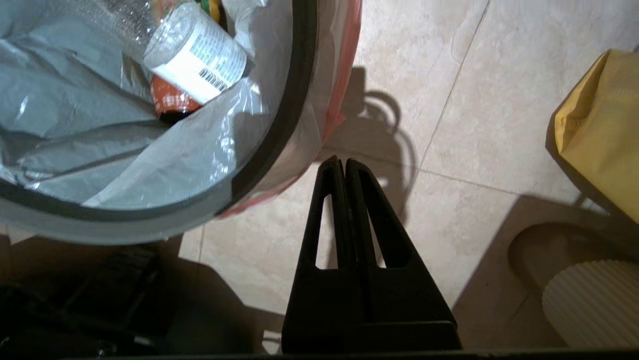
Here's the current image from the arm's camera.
Depth estimate for the spot at pixel (x=204, y=145), please.
=> 21.6 cm
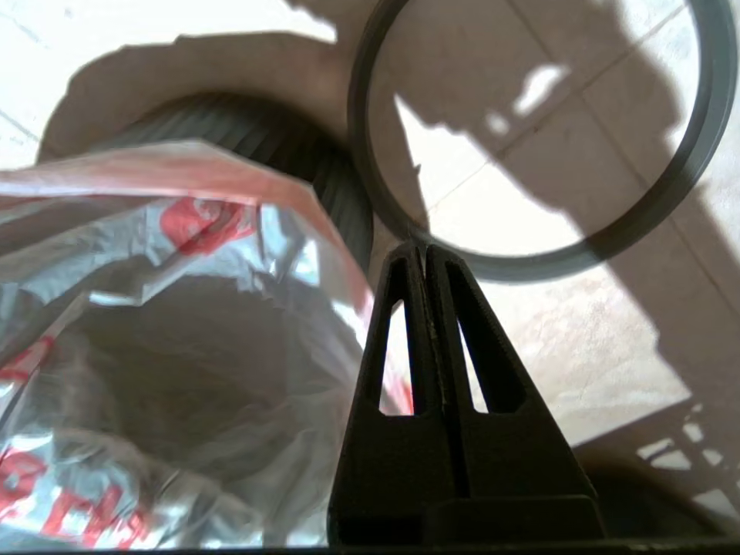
Depth estimate for the spot at pixel (x=281, y=114), please.
=> 35.7 cm
